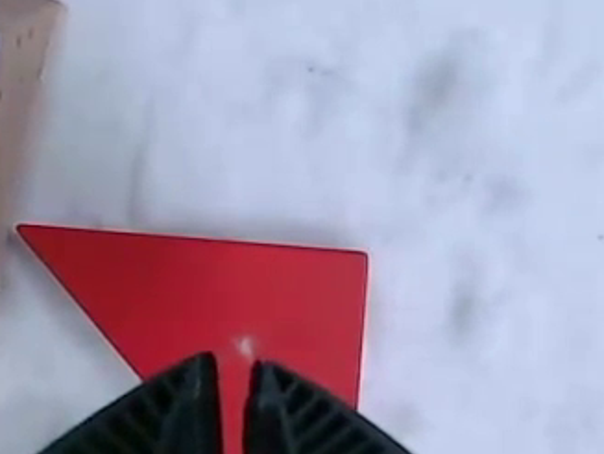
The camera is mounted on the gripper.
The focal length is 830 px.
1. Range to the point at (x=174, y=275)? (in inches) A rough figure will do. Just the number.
6
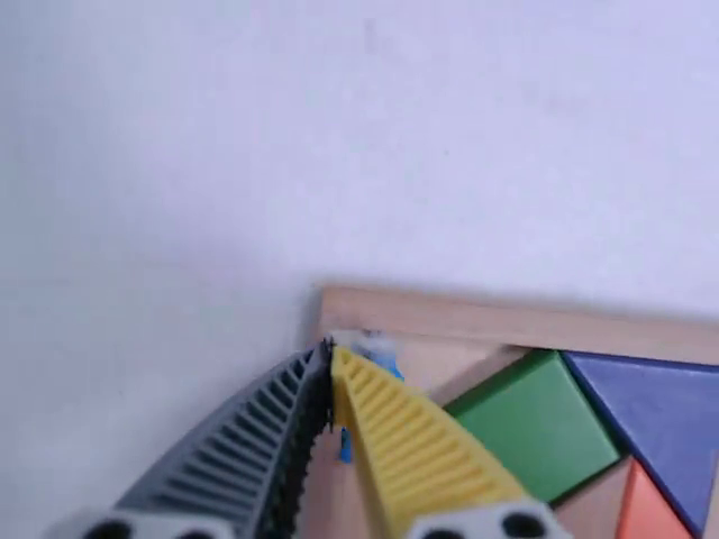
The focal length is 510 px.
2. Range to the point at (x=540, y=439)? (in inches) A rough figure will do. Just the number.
5
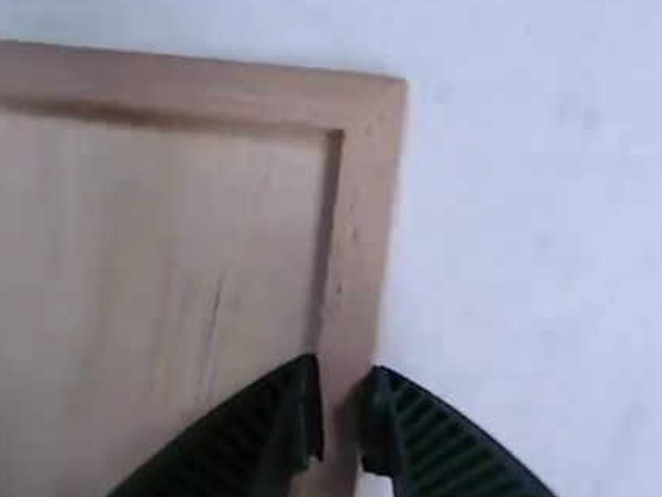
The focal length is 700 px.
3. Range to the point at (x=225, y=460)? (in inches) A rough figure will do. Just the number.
4
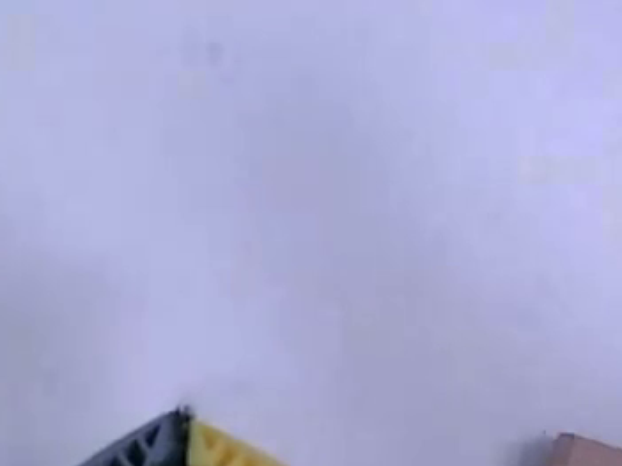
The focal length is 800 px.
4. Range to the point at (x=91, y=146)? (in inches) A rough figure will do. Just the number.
7
